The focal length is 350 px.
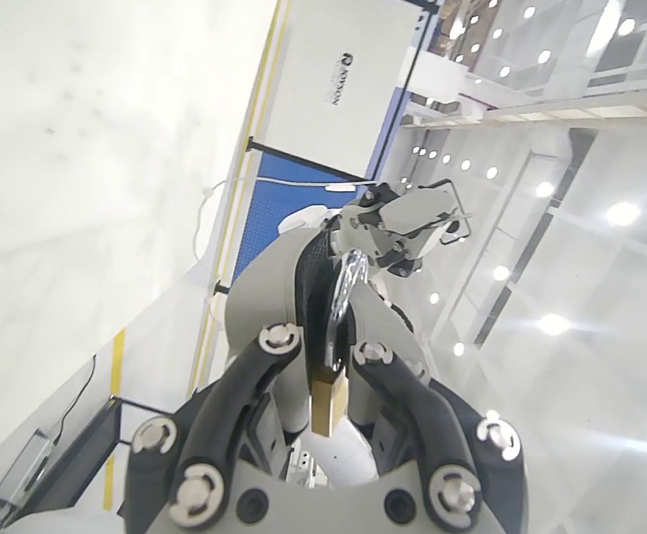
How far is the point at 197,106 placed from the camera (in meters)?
0.40

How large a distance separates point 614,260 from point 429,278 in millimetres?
3151

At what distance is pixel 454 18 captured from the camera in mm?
6176

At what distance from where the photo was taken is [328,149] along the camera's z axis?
9.712 ft

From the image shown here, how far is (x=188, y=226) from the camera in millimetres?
531

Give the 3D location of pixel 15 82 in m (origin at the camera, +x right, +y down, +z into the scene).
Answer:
(-0.161, -0.096, 0.176)

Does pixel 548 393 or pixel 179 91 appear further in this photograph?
pixel 548 393

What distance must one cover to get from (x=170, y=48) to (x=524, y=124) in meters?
6.92

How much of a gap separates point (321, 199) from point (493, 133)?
491.6 cm

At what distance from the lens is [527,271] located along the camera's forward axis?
17.596 feet

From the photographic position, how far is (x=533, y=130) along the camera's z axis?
562.9 cm

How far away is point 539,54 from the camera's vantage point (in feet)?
16.99

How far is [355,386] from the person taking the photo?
0.10 meters

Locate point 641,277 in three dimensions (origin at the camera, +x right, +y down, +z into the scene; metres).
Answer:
(3.842, 0.132, 3.986)

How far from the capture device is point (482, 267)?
599.7 cm

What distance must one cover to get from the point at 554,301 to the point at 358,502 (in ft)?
19.16

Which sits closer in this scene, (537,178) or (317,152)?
(317,152)

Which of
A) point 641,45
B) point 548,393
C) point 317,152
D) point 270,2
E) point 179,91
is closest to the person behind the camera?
point 179,91

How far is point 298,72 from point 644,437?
541.2 centimetres

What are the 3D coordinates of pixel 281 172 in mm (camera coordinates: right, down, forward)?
(-363, -830, 3095)

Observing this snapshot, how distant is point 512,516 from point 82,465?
2.37m

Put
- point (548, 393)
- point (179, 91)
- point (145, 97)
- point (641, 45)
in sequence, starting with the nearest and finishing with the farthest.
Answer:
point (145, 97), point (179, 91), point (641, 45), point (548, 393)
